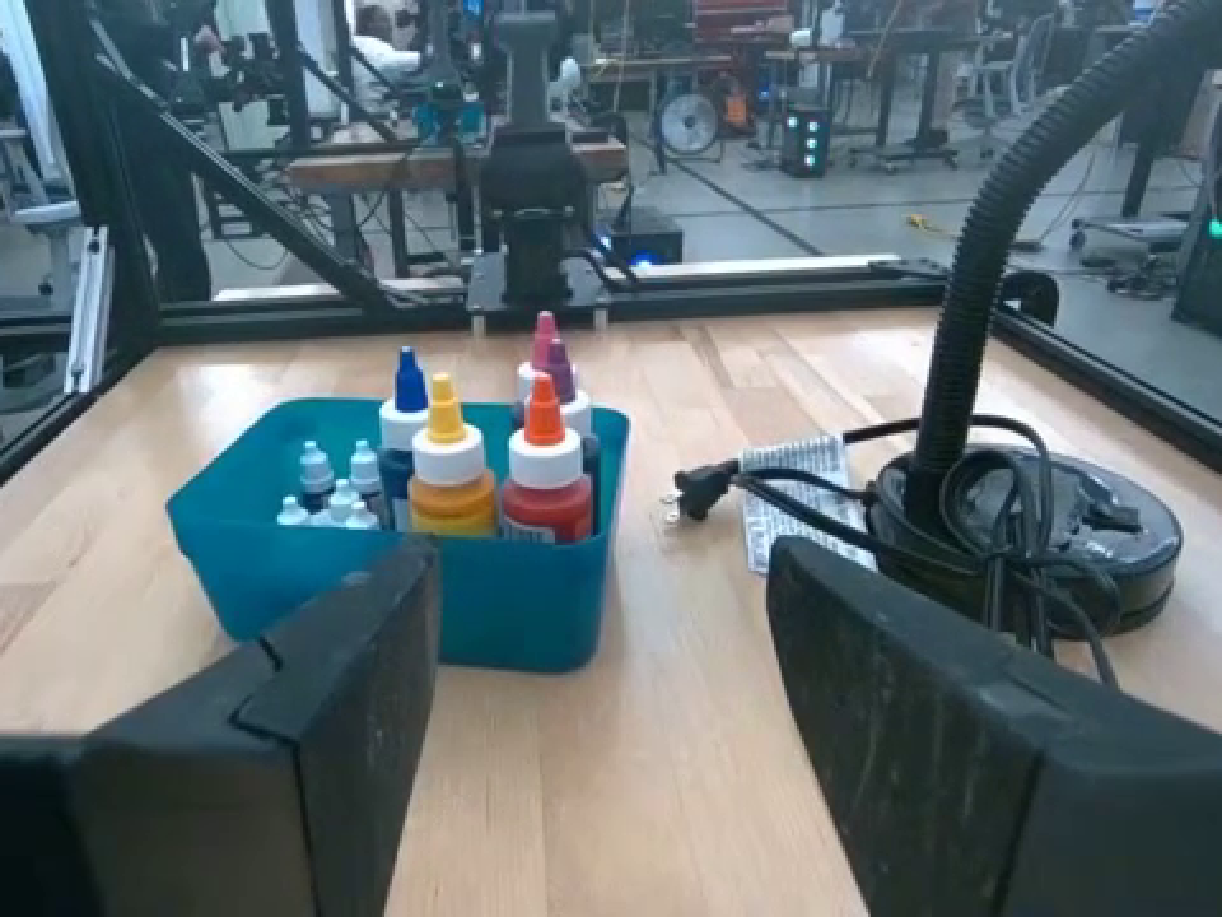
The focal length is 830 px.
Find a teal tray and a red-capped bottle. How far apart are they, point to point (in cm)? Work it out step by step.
Teal tray: pixel (520, 589), depth: about 29.9 cm
Red-capped bottle: pixel (551, 487), depth: about 29.6 cm
Offset across the image: about 3.8 cm
Depth offset = 29.9 - 29.6 = 0.3 cm
Straight-line distance = sqrt(offset across the image^2 + depth offset^2) = sqrt(3.8^2 + 0.3^2) = 3.8 cm
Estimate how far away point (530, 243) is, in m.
0.704
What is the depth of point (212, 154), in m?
0.685
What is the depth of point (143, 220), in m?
0.731
